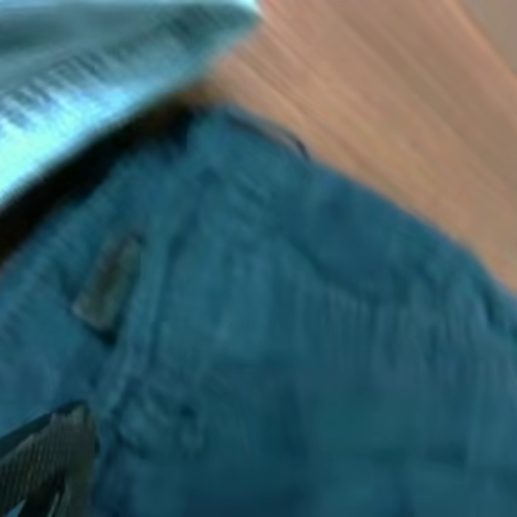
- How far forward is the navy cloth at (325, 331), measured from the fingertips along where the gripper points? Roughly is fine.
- 4 in
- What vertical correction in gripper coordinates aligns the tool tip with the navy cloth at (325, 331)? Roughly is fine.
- Down: 2 in
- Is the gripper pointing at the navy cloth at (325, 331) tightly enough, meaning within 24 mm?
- No
